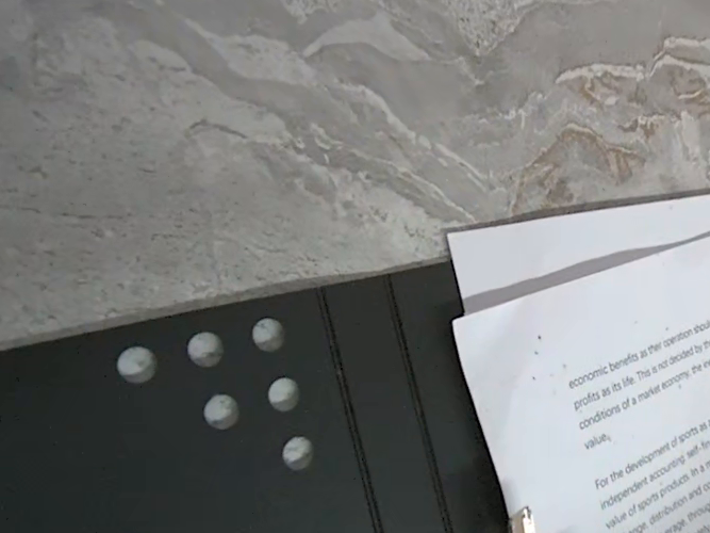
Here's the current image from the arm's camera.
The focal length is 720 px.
Q: Could you check which is nearer to the camera, point (233, 506) or point (516, 203)?
A) point (516, 203)
B) point (233, 506)
A: B
Q: Is point (653, 404) nearer to the camera than point (325, 447), or the other way round?
A) point (653, 404)
B) point (325, 447)
A: B
Q: As seen in the photo, which lies farther from the camera: point (195, 288) or point (616, 336)?
A) point (195, 288)
B) point (616, 336)
A: B
